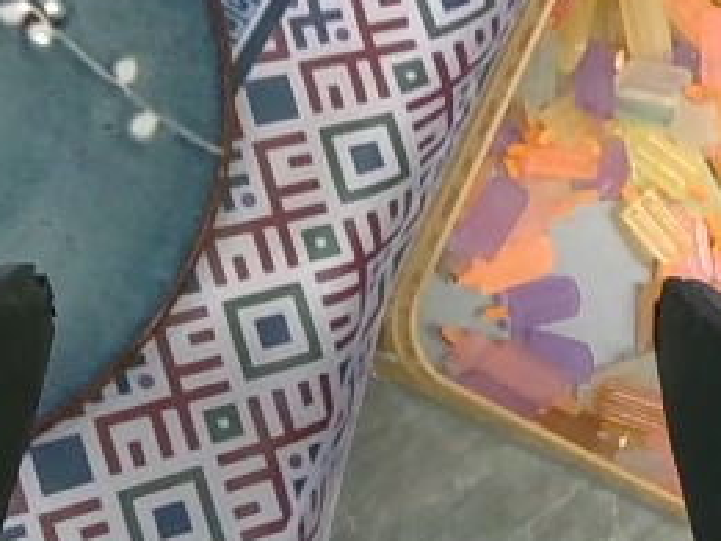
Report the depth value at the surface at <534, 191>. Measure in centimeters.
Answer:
34.8 cm.
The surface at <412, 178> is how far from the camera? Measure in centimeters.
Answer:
33.7 cm.
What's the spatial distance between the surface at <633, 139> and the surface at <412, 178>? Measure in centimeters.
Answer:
8.1 cm.
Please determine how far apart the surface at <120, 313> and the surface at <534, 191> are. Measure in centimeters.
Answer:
13.6 cm.
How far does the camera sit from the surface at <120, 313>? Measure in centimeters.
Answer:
29.7 cm.
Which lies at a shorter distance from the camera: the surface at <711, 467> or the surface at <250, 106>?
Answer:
The surface at <711, 467>.
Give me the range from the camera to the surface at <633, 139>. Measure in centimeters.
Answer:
36.0 cm.
